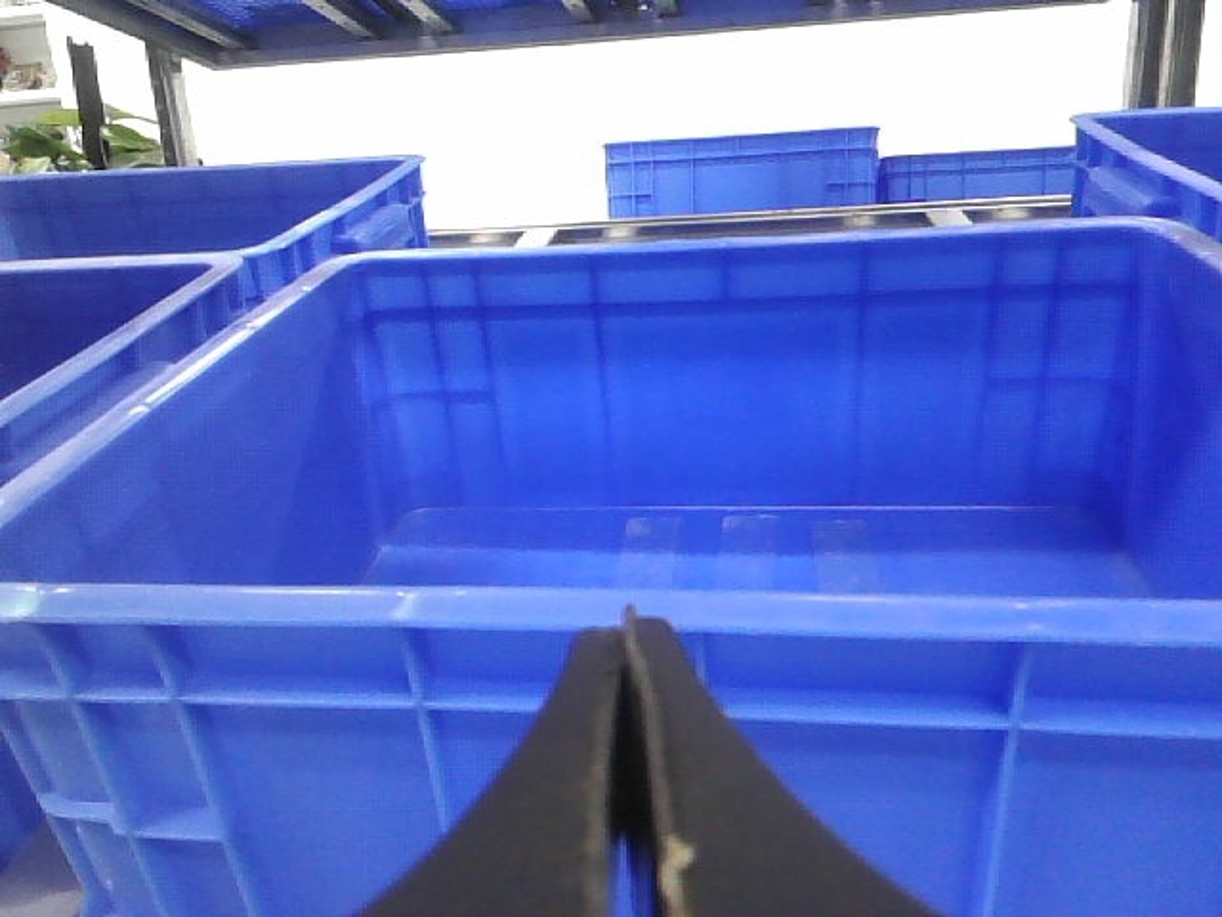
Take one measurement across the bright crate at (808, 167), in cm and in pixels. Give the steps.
True span ~ 42.2 cm
Edges: (607, 181), (878, 164)
Span in the image = sqrt((878 - 607)**2 + (181 - 164)**2) = 272 px
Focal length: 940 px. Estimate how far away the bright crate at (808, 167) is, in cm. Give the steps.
Depth = focal length * true span / span in the image = 940 * 42.2 / 272 = 145.8 cm
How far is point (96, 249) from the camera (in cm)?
89.1
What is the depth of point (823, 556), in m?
0.51
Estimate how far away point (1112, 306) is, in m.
0.47
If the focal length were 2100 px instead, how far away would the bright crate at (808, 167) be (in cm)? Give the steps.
Depth = focal length * true span / span in the image = 2100 * 42.2 / 272 = 325.8 cm
